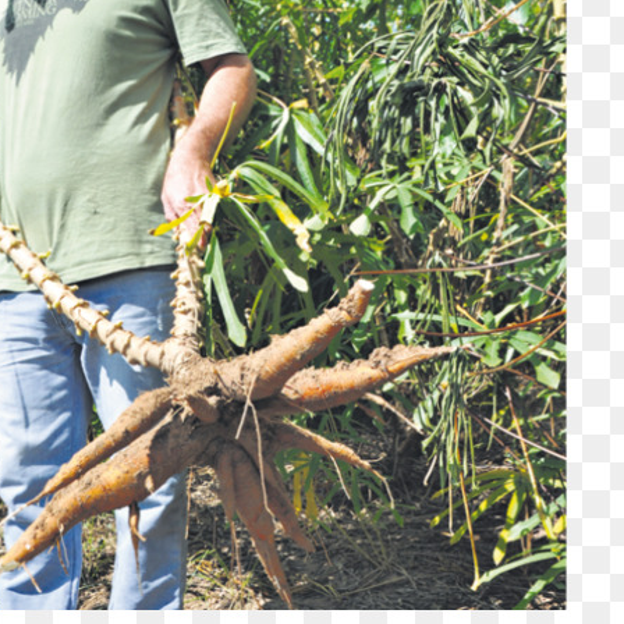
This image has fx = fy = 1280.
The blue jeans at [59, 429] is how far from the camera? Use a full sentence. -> The depth of the blue jeans at [59, 429] is 2551 mm.
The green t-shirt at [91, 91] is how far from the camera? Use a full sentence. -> The depth of the green t-shirt at [91, 91] is 2398 mm.
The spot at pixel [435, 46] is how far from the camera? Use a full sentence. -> The depth of the spot at pixel [435, 46] is 2376 mm.
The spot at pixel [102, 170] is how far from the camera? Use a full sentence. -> The depth of the spot at pixel [102, 170] is 2398 mm.
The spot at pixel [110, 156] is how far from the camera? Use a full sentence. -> The depth of the spot at pixel [110, 156] is 2398 mm.
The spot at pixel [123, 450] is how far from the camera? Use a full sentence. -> The depth of the spot at pixel [123, 450] is 2212 mm.
